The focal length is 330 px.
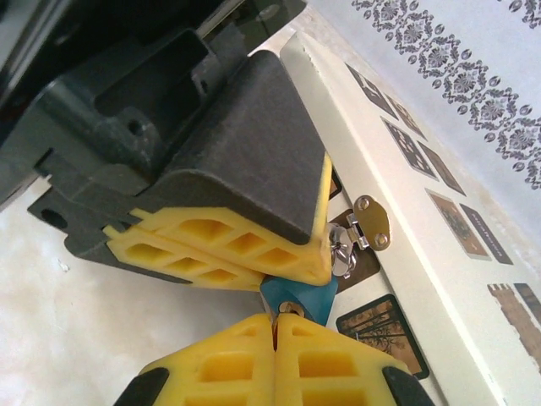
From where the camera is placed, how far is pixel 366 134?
0.485 feet

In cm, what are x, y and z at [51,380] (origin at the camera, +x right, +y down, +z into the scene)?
(-9.5, 7.5, 14.2)

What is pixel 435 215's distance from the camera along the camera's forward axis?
0.478ft

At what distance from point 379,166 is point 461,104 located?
490 mm

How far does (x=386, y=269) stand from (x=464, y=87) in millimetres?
519

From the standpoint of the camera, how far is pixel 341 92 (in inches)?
6.18

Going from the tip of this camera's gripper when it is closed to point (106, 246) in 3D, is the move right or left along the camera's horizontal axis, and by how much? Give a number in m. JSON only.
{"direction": "left", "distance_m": 0.041}

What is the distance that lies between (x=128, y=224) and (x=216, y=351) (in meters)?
0.033

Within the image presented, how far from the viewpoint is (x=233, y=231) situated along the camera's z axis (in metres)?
0.070

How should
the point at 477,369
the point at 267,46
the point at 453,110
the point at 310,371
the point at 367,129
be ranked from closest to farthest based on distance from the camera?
the point at 310,371 < the point at 477,369 < the point at 367,129 < the point at 267,46 < the point at 453,110

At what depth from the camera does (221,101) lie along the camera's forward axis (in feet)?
0.240

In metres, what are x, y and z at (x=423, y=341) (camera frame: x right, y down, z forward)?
(0.050, 0.044, 0.107)

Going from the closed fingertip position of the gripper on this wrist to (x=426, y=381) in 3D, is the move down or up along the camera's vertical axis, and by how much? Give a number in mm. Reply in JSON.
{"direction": "down", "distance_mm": 21}

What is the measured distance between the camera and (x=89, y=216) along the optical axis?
0.236 feet

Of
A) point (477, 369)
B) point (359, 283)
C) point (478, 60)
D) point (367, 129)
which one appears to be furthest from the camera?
point (478, 60)

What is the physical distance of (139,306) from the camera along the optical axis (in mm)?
176

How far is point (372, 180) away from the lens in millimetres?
129

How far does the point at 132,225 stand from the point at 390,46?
0.624 metres

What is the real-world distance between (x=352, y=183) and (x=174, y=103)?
3.44 inches

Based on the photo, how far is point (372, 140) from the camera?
0.484 feet

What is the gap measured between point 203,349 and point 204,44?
0.224 feet

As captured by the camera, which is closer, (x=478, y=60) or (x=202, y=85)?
(x=202, y=85)

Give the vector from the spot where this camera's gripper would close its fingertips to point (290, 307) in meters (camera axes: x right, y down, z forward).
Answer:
(0.005, -0.005, 0.007)

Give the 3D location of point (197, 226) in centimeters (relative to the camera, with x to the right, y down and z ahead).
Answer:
(-1.6, 0.4, 7.4)

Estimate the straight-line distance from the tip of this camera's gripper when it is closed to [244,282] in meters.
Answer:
0.018

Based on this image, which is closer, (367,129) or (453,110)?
(367,129)

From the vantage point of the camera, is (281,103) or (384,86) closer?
(281,103)
